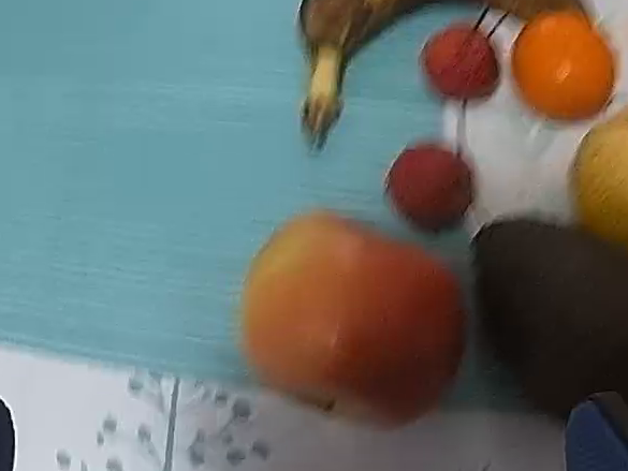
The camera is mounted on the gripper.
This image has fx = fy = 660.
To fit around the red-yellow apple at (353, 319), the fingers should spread 6.5 cm.
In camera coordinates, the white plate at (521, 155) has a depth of 25.5 cm.
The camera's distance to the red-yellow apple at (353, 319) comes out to 16.7 cm.
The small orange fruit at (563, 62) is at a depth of 23.6 cm.
